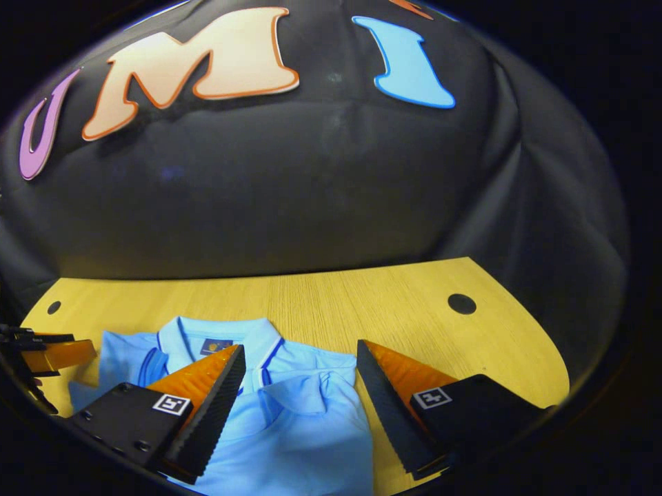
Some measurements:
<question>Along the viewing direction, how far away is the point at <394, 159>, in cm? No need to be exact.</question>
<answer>Roughly 32 cm.</answer>
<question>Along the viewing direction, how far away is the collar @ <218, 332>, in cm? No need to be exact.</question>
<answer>Roughly 24 cm.</answer>
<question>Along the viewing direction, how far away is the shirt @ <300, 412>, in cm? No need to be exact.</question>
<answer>Roughly 15 cm.</answer>
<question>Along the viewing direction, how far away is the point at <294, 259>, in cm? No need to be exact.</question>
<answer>Roughly 37 cm.</answer>
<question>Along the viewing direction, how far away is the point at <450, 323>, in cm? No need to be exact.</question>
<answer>Roughly 28 cm.</answer>
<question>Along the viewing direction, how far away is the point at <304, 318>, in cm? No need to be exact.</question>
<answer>Roughly 28 cm.</answer>
